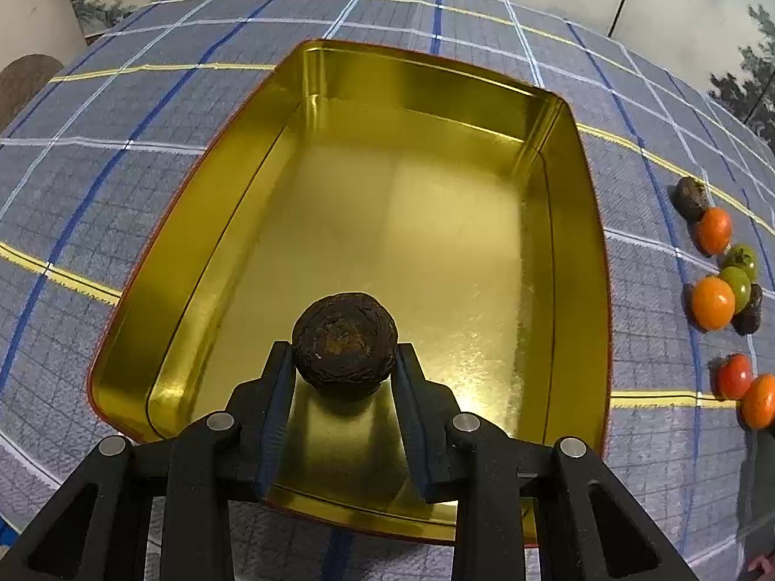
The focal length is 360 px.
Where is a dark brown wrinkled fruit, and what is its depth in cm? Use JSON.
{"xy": [344, 339], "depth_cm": 11.0}
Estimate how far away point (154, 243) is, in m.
0.125
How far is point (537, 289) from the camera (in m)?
0.168
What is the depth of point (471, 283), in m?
0.170
